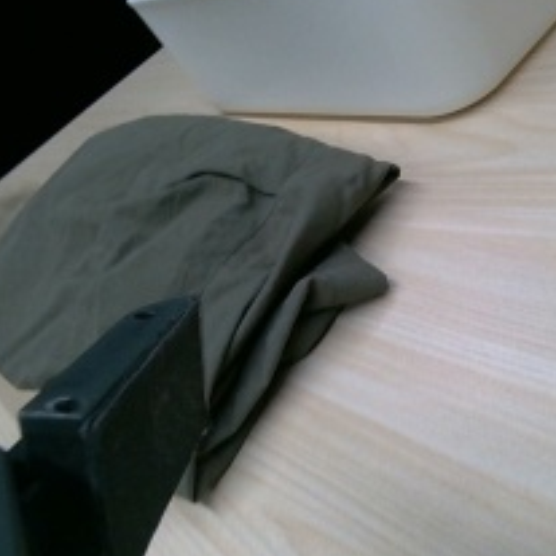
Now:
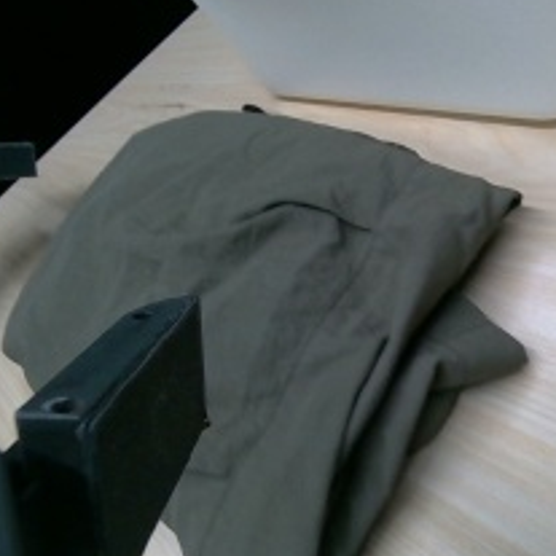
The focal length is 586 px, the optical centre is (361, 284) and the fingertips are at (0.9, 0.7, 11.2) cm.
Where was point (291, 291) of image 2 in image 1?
[203, 238]
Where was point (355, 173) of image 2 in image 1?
[267, 152]
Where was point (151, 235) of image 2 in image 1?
[92, 205]
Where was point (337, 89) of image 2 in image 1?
[269, 101]
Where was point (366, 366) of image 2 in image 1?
[255, 290]
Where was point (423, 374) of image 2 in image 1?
[298, 293]
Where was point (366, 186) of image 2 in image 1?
[274, 162]
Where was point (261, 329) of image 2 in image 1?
[175, 266]
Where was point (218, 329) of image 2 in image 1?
[139, 269]
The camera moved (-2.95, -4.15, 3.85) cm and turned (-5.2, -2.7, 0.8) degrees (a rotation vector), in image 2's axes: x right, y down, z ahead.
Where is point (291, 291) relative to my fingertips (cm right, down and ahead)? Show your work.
In image 1: (203, 238)
Lens distortion: small
With the camera's turn undone = (203, 238) rotated by (5.2, 2.7, -0.8) degrees = (230, 187)
Shift in y = 187 - 291 = -104 px
Pixels from centre = 187 - 284 = -97 px
Depth = (focal length * move down - pixels from centre * move ahead) / shift = (586 * (-4.15) - (-97) * 3.85) / (-104) = (-2431.9 - (-373.45)) / (-104) = -2058.45 / (-104) = 19.8 cm
Right of the camera = (x - centre x) * depth / focal length = (291 - 361) * 19.8 / 586 = -2.4 cm
Down from the camera = (y - centre y) * depth / focal length = (291 - 284) * 19.8 / 586 = 0.2 cm
Offset = (right, down, depth) - fingertips = (-2.4, 0.2, 19.8) - (0.9, 0.7, 11.2) = (-3.3, -0.5, 8.6) cm
Between the fingers? no
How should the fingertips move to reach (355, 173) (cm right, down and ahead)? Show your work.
In image 1: (267, 152)
Lens distortion: small
With the camera's turn undone = (267, 152) rotated by (5.2, 2.7, -0.8) degrees = (291, 97)
Shift in y = 97 - 173 = -76 px
Pixels from centre = 97 - 284 = -187 px
Depth = (focal length * move down - pixels from centre * move ahead) / shift = (586 * (-4.15) - (-187) * 3.85) / (-76) = (-2431.9 - (-719.95)) / (-76) = -1711.95 / (-76) = 22.5 cm
Right of the camera = (x - centre x) * depth / focal length = (355 - 361) * 22.5 / 586 = -0.2 cm
Down from the camera = (y - centre y) * depth / focal length = (173 - 284) * 22.5 / 586 = -4.3 cm
Offset = (right, down, depth) - fingertips = (-0.2, -4.3, 22.5) - (0.9, 0.7, 11.2) = (-1.1, -5.0, 11.3) cm
Between the fingers? no
